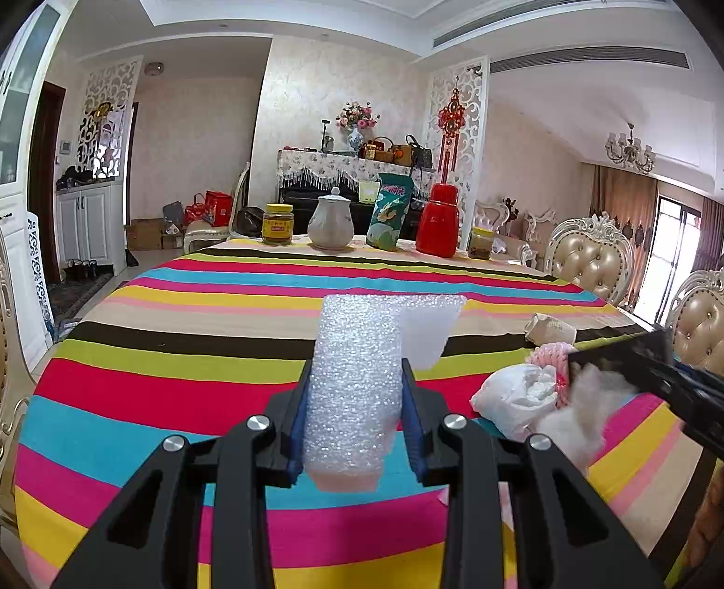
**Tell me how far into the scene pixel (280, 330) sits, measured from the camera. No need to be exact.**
0.35 meters.

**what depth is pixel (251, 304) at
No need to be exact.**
0.41 meters.

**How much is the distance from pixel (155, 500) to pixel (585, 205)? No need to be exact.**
6.54 meters.

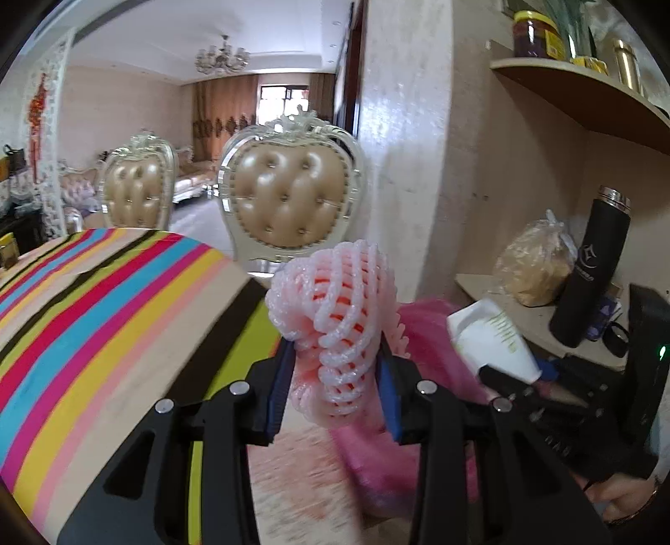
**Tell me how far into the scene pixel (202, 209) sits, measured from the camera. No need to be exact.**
3.65 meters.

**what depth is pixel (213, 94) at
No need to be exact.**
3.98 meters.

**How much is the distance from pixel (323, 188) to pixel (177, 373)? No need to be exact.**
0.76 meters.

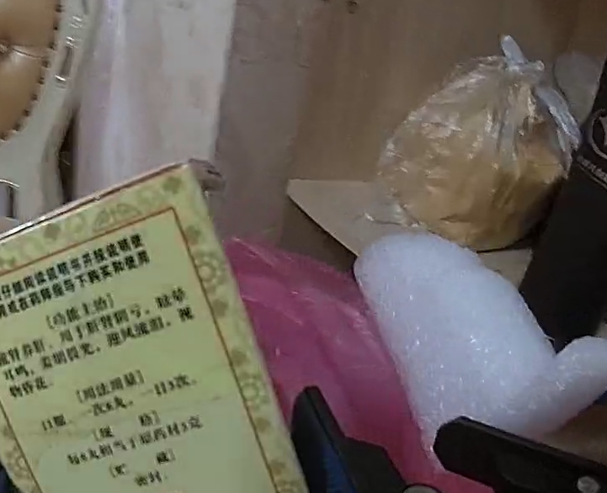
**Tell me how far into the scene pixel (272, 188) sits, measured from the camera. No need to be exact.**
0.40 meters.

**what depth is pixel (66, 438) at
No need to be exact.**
0.08 meters.

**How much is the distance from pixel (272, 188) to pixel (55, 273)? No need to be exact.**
0.33 meters.

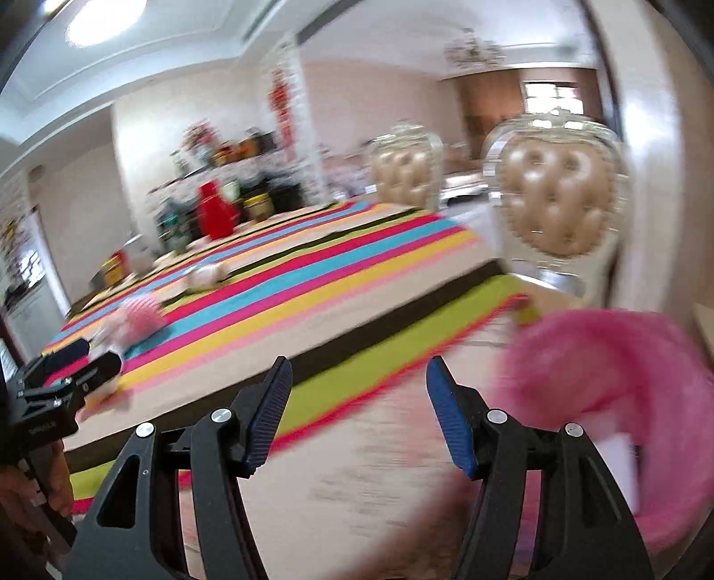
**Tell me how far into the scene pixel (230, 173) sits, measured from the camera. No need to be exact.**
2.41 meters.

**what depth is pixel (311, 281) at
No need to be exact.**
0.44 meters.

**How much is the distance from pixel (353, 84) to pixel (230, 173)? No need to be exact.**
2.42 meters.

